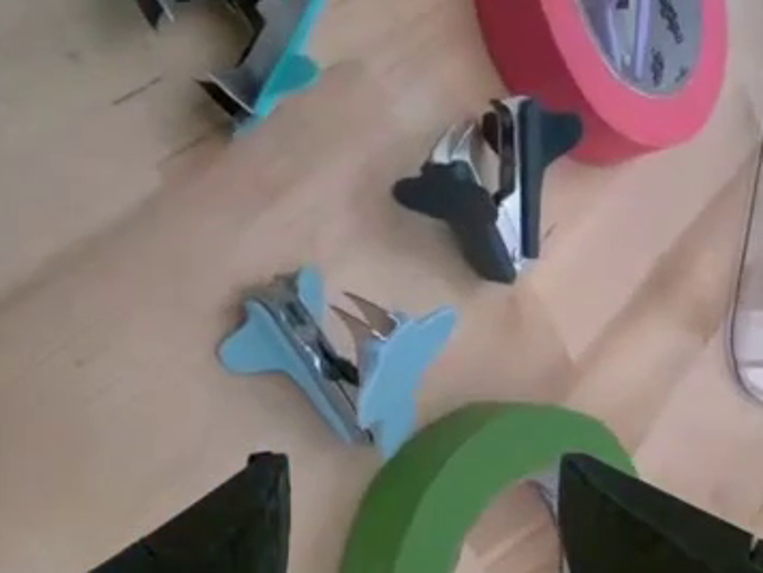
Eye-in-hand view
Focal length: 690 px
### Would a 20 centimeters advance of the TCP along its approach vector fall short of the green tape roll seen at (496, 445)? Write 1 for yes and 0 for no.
0

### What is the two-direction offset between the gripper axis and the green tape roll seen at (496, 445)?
right by 27 millimeters, down by 34 millimeters

